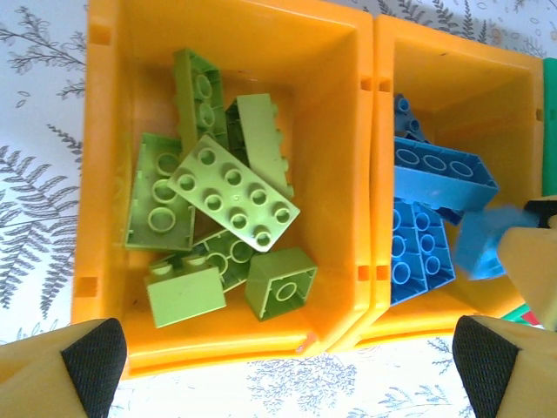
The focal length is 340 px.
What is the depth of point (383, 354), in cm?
25.2
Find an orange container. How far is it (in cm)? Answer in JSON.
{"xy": [305, 51], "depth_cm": 17.7}
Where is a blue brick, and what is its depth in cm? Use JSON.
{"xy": [436, 176], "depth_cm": 17.5}
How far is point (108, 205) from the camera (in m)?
0.13
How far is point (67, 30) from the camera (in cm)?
18.5
